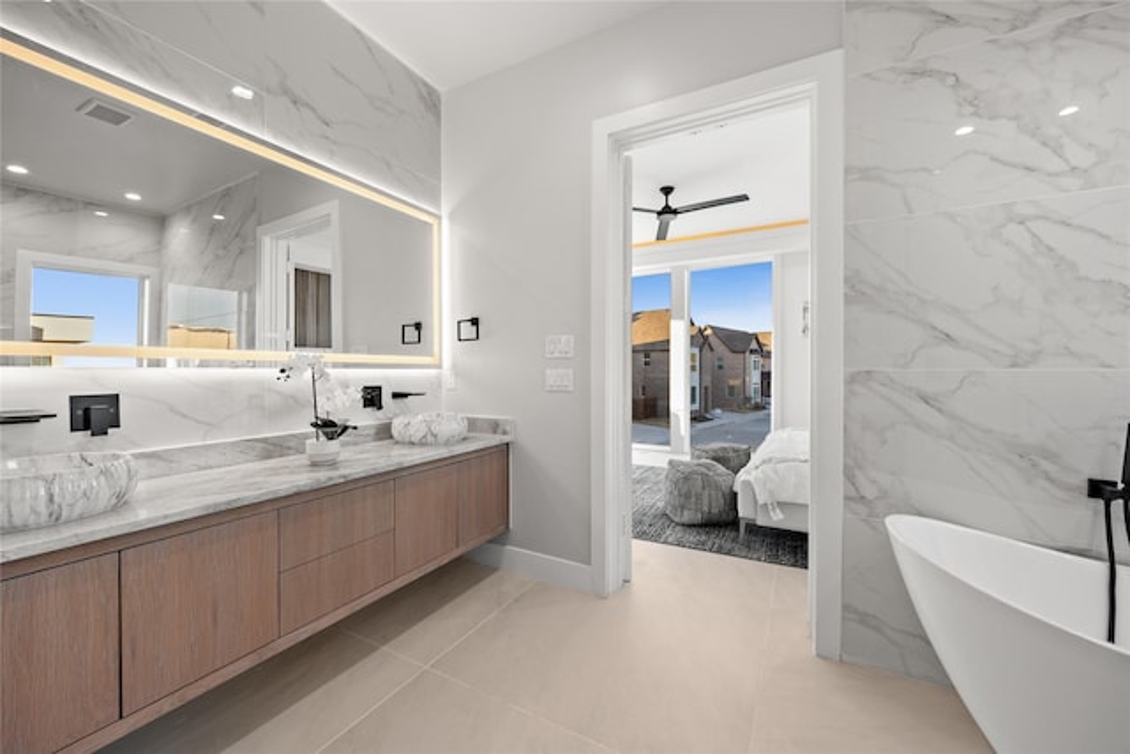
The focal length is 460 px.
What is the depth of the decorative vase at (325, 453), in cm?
187.7
